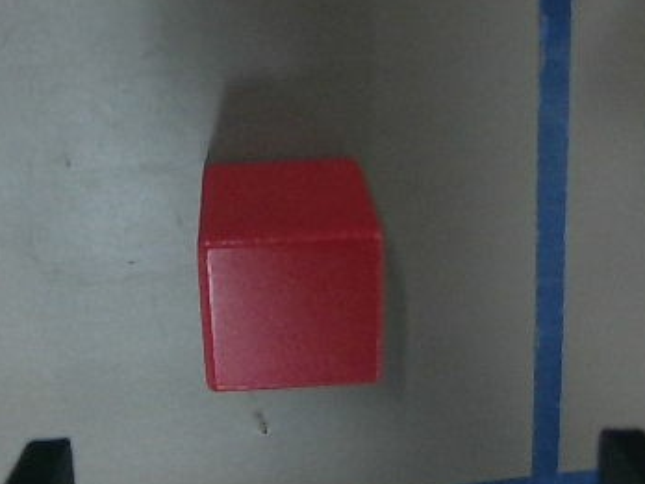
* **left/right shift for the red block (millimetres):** left: 6
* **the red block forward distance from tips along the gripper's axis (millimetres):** 63
